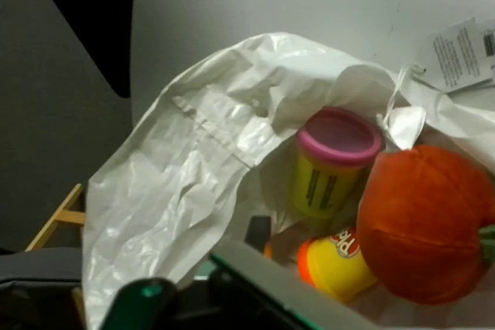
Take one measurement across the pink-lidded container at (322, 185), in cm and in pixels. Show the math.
Actual span ≈ 4.3 cm
Edges: (296, 146), (356, 184)
Apparent span = √((356 − 296)² + (184 − 146)²) = 71 px
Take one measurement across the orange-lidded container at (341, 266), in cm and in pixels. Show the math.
Actual span ≈ 4.2 cm
Edges: (321, 238), (348, 301)
Apparent span = √((348 − 321)² + (301 − 238)²) = 69 px
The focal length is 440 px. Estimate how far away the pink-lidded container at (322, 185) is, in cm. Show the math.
Depth = focal length × actual span / apparent span = 440 × 4.3 / 71 = 26.6 cm
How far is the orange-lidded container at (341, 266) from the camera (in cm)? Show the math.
Depth = focal length × actual span / apparent span = 440 × 4.2 / 69 = 26.8 cm
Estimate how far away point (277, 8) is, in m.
0.28
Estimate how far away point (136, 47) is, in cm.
35.0
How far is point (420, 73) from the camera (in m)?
0.26
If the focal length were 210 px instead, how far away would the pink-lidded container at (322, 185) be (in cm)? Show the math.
Depth = focal length × actual span / apparent span = 210 × 4.3 / 71 = 12.7 cm
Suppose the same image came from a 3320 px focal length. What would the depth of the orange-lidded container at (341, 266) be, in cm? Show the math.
Depth = focal length × actual span / apparent span = 3320 × 4.2 / 69 = 202.1 cm
